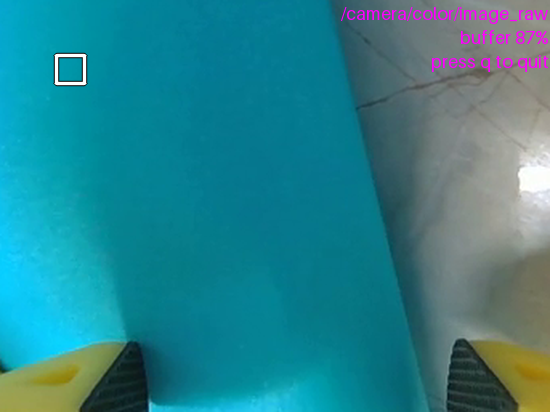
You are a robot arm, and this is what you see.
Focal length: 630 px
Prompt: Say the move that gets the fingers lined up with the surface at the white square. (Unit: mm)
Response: 26 millimetres to the left, 47 millimetres up

